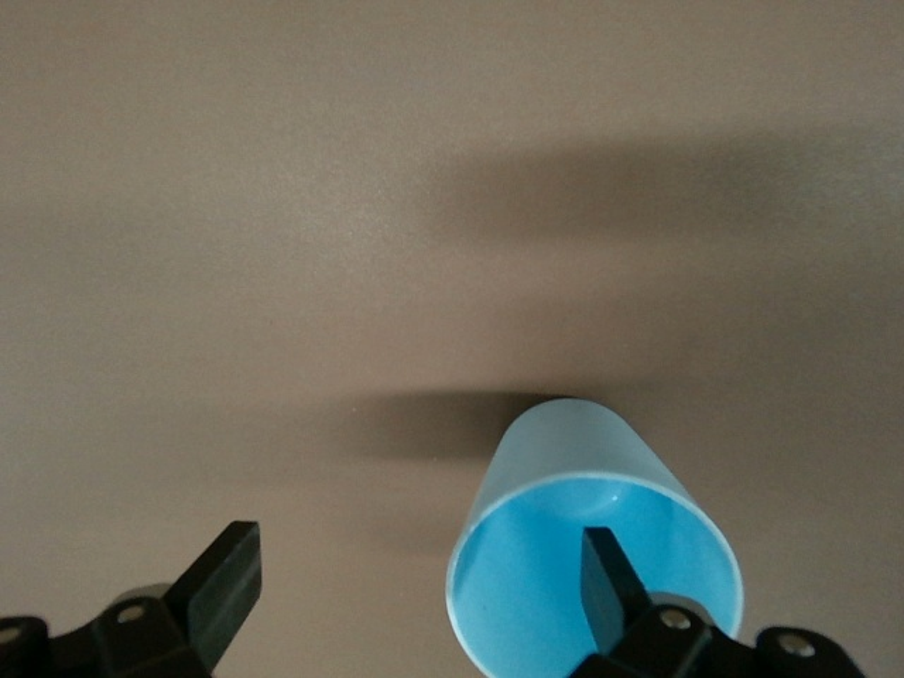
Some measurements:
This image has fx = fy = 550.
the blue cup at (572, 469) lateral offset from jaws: Right: 4.1 cm
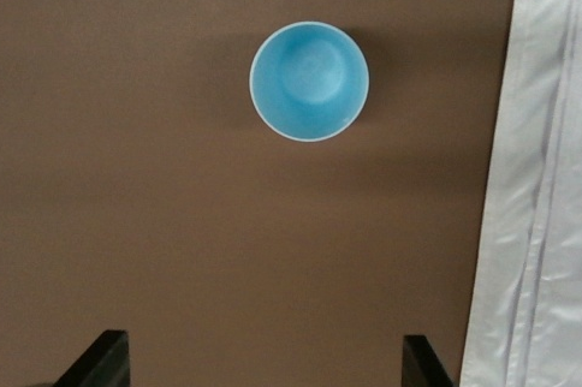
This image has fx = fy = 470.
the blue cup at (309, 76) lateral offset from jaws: Right: 2.1 cm
